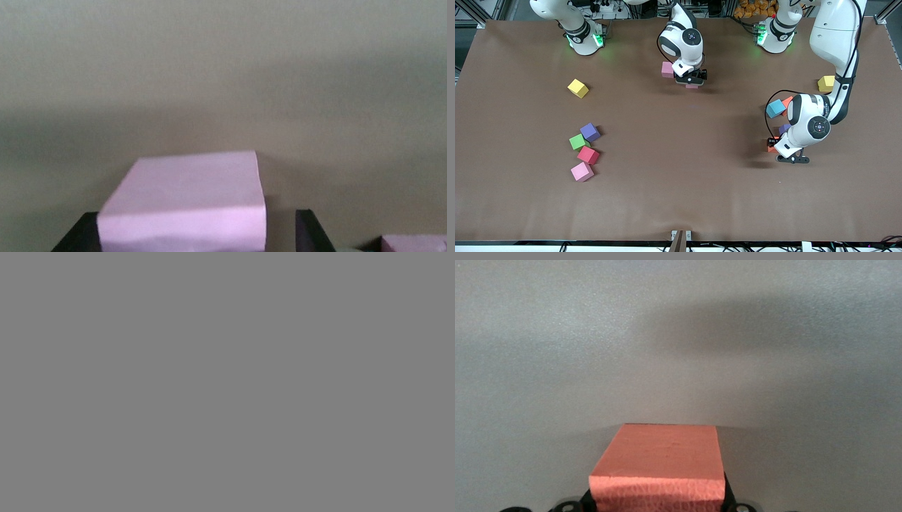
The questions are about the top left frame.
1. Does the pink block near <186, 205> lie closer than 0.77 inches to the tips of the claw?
No
